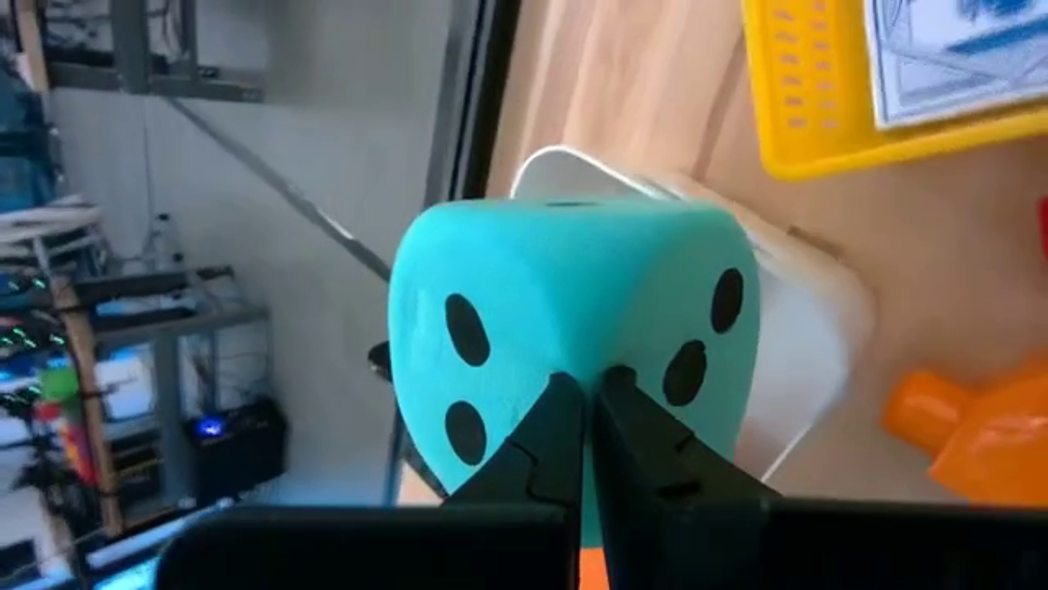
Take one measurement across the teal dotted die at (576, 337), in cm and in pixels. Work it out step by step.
True size: about 10.1 cm
Edges: (390, 352), (759, 323)
Apparent size = sqrt((759 - 390)^2 + (352 - 323)^2) = 370 px
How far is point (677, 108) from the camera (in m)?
0.248
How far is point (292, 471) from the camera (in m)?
3.083
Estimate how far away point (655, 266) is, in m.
0.107
